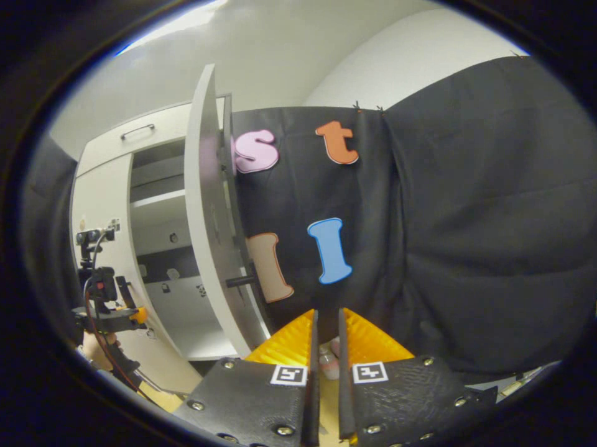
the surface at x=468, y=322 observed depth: 50.3 cm
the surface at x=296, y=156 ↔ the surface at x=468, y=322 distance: 113.6 cm
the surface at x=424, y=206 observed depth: 72.8 cm
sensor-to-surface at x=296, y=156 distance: 83.9 cm
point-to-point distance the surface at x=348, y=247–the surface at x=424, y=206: 39.5 cm
